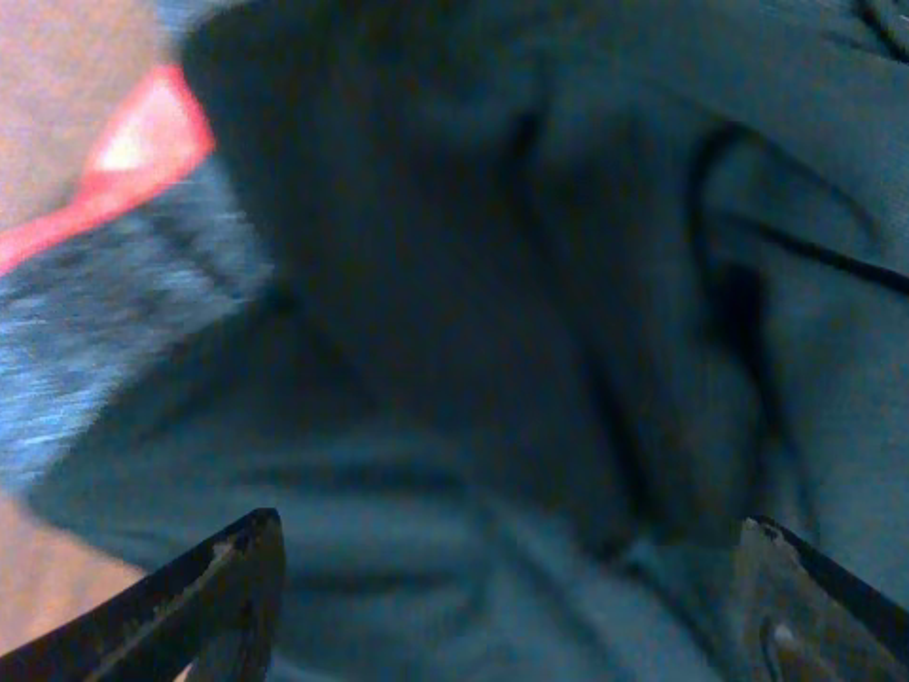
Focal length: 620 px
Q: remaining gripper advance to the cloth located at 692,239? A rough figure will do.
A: about 59 millimeters
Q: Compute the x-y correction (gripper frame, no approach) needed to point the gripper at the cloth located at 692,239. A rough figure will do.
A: 39 millimeters to the right, then 35 millimeters up
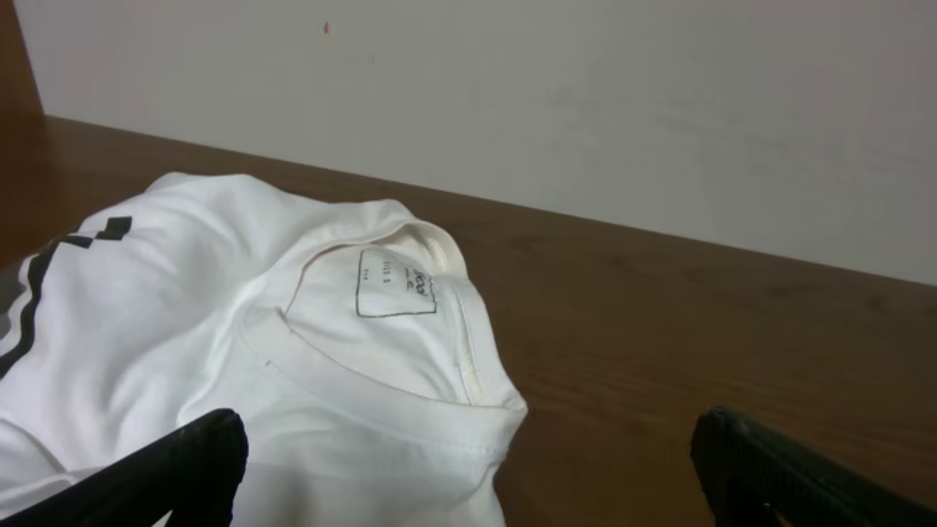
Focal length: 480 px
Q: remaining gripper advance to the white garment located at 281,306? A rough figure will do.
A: about 122 millimeters
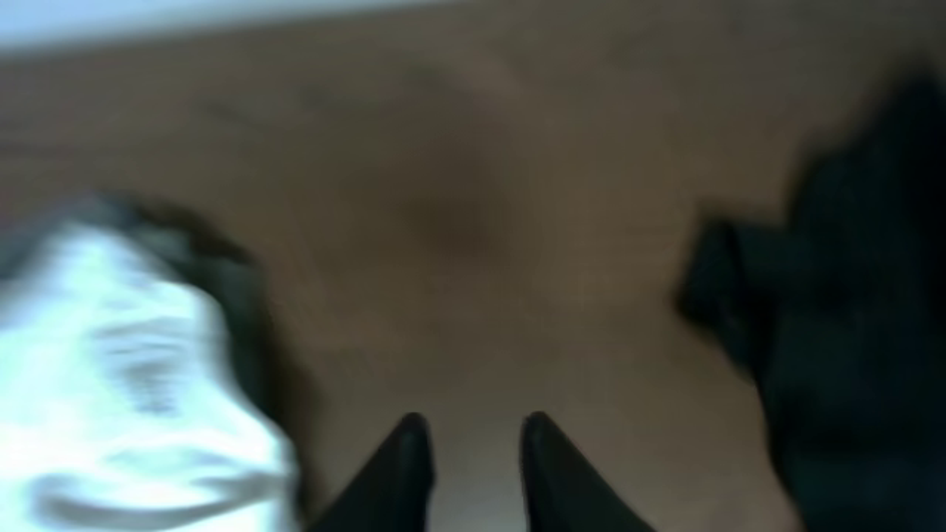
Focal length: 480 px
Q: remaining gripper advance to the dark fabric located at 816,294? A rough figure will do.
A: about 283 millimeters
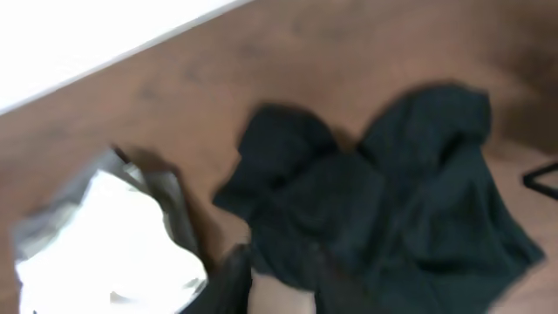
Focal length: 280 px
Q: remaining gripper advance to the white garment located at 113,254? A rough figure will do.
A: about 191 millimeters
